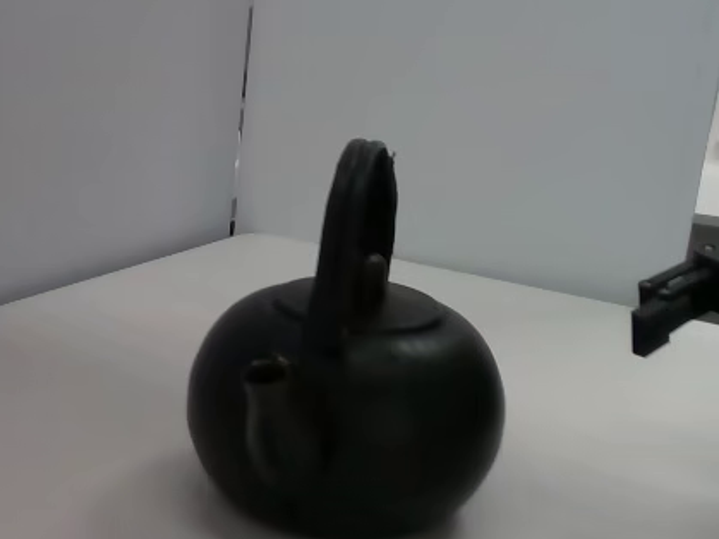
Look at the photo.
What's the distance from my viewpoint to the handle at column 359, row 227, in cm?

40 centimetres

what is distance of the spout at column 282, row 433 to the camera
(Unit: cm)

35 centimetres

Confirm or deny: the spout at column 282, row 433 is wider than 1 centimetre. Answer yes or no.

yes

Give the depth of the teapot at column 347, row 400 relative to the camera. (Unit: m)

0.39 metres

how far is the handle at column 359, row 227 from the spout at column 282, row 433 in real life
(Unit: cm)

9 centimetres

